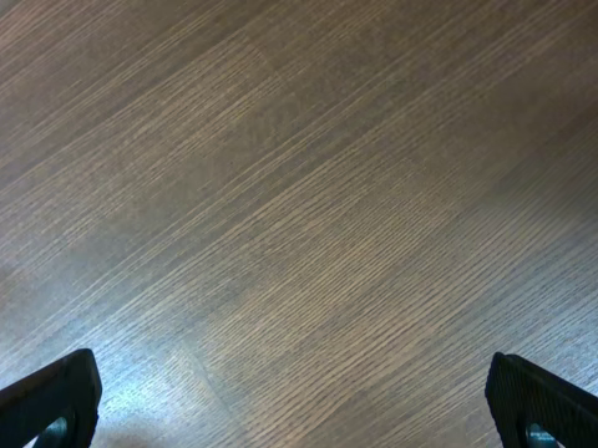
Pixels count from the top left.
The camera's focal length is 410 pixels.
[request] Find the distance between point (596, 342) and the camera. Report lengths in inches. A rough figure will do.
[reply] Looking through the camera, point (596, 342) is about 10 in away.
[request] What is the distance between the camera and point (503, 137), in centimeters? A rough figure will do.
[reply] Measured from the camera, point (503, 137) is 27 cm away.
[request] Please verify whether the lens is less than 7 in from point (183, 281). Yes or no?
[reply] no
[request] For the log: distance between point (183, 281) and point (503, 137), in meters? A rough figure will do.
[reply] The actual distance between point (183, 281) and point (503, 137) is close to 0.24 m.
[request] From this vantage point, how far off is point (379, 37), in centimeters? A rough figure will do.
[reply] Along the camera's viewing axis, point (379, 37) is 28 cm out.
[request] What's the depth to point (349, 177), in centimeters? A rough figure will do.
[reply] In this image, the depth of point (349, 177) is roughly 28 cm.
